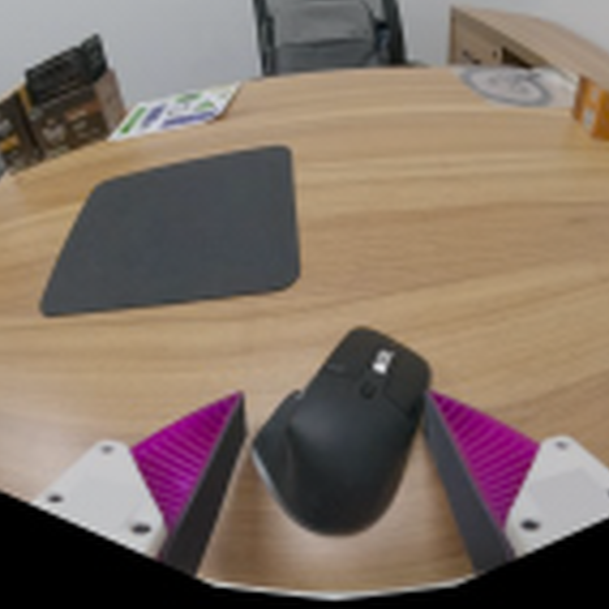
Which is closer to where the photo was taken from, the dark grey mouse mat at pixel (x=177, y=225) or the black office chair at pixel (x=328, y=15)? dark grey mouse mat
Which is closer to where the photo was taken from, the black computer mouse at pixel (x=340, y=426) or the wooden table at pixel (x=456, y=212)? black computer mouse
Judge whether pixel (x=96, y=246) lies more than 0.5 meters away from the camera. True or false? False.
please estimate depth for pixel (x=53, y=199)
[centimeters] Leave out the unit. 41.3
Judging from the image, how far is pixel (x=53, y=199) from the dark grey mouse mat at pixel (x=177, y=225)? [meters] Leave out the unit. 0.248
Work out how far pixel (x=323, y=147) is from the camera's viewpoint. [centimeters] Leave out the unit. 38.8
